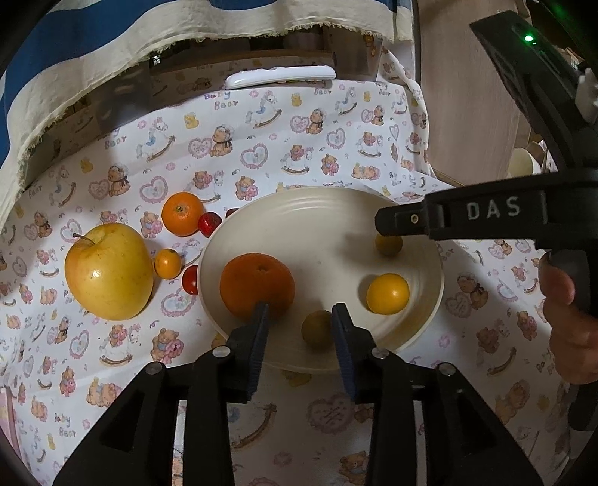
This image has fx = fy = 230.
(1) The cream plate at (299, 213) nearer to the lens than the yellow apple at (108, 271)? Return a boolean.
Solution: False
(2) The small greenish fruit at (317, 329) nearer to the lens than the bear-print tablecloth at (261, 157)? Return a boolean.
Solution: True
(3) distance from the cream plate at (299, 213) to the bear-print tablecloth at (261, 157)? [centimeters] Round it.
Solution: It's about 10 centimeters.
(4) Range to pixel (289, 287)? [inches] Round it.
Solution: The depth is 6 inches.
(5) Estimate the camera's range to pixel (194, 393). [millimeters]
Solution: Estimated at 54 millimeters.
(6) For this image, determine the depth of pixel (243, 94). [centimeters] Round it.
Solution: The depth is 21 centimeters.
